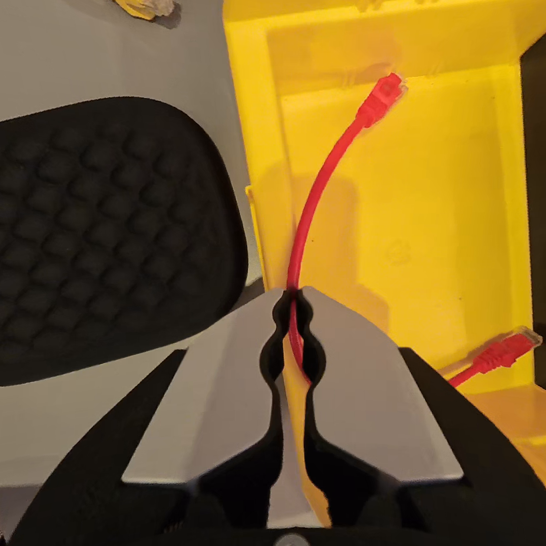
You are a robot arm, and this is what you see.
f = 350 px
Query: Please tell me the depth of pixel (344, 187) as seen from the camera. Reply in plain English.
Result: It's about 19.6 cm away.
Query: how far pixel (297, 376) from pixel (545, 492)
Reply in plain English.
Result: Close to 9.9 cm.
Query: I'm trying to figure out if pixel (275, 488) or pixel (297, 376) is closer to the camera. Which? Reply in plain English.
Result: Pixel (297, 376), it seems.
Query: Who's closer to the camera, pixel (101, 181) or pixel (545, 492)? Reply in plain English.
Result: Should be pixel (545, 492).
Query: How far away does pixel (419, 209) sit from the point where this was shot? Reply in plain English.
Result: 19.6 cm from the camera.
